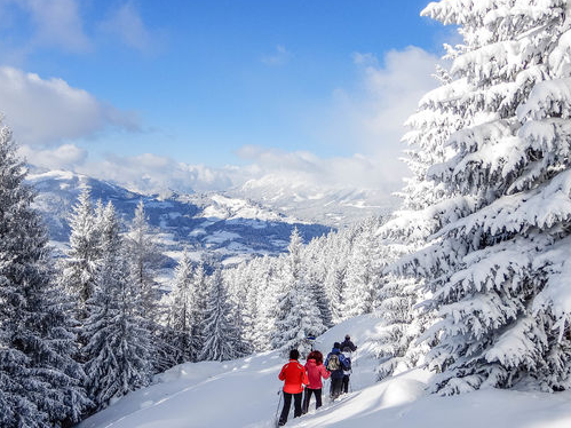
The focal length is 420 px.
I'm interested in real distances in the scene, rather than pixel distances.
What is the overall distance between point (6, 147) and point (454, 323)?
19.9m

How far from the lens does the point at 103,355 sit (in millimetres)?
24736

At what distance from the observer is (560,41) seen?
614cm

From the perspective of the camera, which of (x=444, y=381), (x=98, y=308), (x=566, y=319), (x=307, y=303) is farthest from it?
(x=307, y=303)

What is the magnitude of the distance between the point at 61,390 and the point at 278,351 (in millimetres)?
19633

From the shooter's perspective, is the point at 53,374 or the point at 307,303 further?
the point at 307,303

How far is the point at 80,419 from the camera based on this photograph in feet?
69.7

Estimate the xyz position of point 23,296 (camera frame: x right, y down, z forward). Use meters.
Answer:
(-11.21, 3.56, 17.32)

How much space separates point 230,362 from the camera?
33598mm

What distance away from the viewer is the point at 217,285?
134 feet

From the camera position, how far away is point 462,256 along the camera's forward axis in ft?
25.8

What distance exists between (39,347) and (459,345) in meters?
17.8

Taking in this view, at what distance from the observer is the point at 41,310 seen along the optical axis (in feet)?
59.5

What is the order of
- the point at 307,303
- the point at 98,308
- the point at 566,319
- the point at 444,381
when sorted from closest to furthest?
the point at 566,319 → the point at 444,381 → the point at 98,308 → the point at 307,303

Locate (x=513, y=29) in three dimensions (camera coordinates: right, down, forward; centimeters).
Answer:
(397, -321, 753)

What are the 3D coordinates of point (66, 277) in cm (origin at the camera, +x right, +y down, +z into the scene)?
(-1463, 427, 2723)

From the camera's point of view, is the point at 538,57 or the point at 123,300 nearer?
the point at 538,57

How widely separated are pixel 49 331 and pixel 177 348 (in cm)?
2706

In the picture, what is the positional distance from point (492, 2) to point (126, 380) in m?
25.6

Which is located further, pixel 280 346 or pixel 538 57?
pixel 280 346

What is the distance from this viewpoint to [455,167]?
7.14 meters

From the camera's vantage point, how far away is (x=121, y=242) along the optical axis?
33.5m

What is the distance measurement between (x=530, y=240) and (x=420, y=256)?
187 cm
